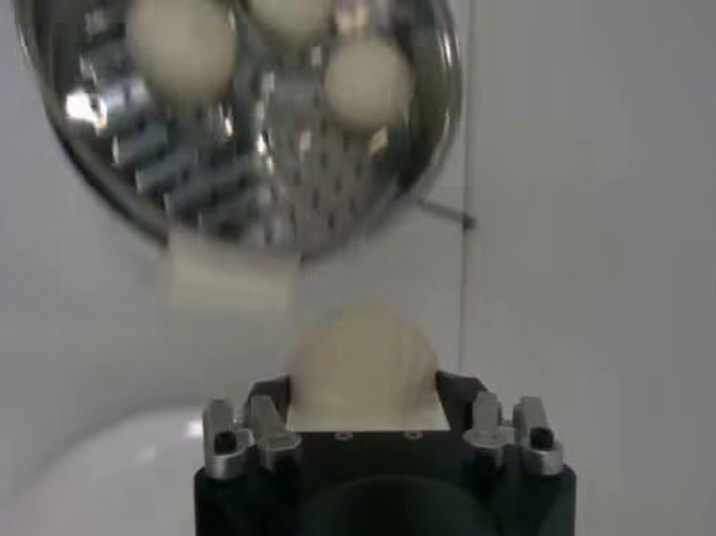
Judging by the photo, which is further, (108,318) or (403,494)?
(108,318)

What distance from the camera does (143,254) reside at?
47.0 cm

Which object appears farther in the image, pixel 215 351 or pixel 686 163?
pixel 686 163

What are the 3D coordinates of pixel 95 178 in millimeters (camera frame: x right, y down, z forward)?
(-171, -58, 307)

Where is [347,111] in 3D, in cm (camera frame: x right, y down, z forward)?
(-0.9, -12.7, 39.2)

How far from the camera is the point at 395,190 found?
0.376 meters

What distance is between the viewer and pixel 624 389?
1.798ft

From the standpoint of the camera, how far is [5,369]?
0.413 meters

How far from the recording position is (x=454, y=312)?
606mm

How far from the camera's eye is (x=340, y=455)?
15.0 centimetres

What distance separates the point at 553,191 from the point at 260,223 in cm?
40.1

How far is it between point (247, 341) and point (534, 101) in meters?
0.460

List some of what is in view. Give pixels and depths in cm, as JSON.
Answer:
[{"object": "steamer", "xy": [239, 133], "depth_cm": 37.6}]

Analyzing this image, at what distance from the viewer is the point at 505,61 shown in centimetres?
63.1

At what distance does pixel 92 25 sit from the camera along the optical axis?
33.9 centimetres

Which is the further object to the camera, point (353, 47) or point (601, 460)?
point (601, 460)

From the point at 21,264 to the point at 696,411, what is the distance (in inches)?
27.93

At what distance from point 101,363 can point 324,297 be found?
0.766ft
